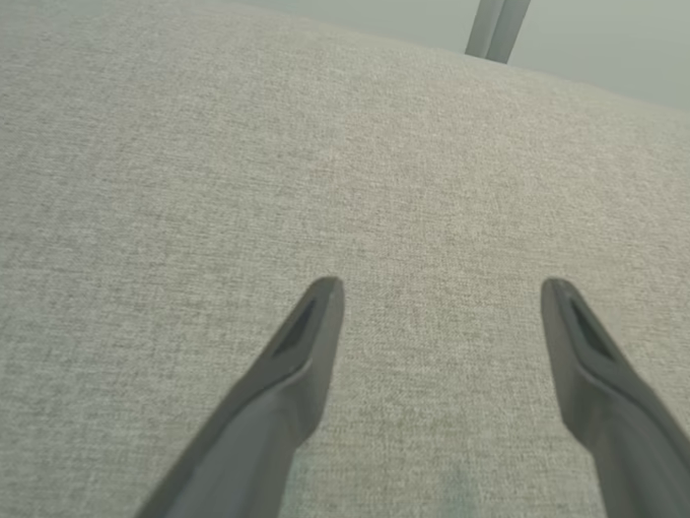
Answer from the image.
Which of point 686,346 or point 634,464 is the shorter distance from the camera?
Options: point 686,346 | point 634,464
point 634,464
camera to point 585,481 distance pls
Options: 13 cm | 6 cm
13 cm
dist point 585,481 to point 22,69?
Options: 27 cm | 44 cm | 72 cm | 17 cm
27 cm
Guess how far point 22,37 is from the lens.
Options: 12 cm | 25 cm
25 cm
Distance of point 22,37 relative to point 686,346?
Options: 53 cm | 32 cm | 19 cm
32 cm
